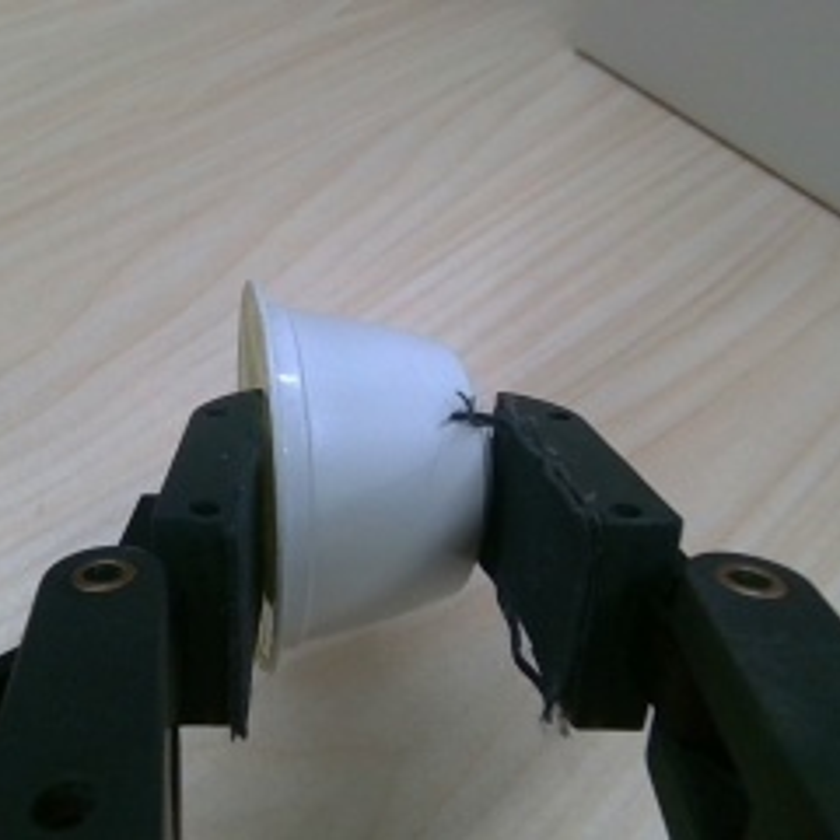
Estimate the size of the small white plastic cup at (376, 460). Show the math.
Physical size ≈ 3.9 cm
Edges: (368, 327), (386, 617)
Size in the image = √((386 − 368)² + (617 − 327)²) = 291 px
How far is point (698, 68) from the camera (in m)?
0.22
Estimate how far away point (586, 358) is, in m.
0.18
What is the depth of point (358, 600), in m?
0.10
